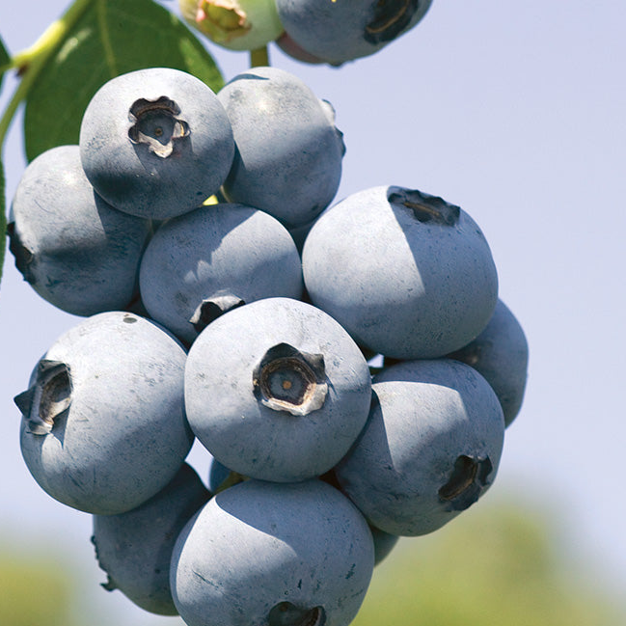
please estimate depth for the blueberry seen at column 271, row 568 Looks like 11.9 centimetres.
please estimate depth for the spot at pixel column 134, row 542 Looks like 13.1 centimetres.
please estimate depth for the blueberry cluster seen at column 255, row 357 Looks like 11.7 centimetres.
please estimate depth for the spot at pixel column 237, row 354 Looks like 11.8 centimetres.
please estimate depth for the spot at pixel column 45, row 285 Looks like 13.3 centimetres.
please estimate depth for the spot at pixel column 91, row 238 Looks like 13.1 centimetres.
